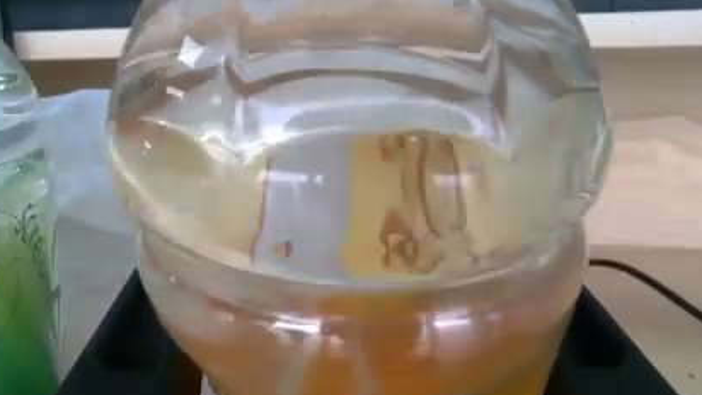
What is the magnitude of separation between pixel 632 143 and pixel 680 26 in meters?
0.134

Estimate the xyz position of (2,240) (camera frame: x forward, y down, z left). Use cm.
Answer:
(11.2, 0.9, 7.4)

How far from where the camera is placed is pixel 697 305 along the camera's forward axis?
37.3 cm

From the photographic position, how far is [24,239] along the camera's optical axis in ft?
0.393

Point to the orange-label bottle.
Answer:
(353, 257)

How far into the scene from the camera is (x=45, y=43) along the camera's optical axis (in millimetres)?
339

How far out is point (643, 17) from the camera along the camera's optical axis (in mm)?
312

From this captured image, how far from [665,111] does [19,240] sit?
1.416 feet

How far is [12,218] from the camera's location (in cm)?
11.5

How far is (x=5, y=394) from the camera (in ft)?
0.385

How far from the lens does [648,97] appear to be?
1.378 feet

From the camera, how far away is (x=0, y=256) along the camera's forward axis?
11.2 centimetres

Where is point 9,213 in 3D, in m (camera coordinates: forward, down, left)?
(0.114, 0.003, 0.074)

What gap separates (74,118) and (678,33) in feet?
0.996
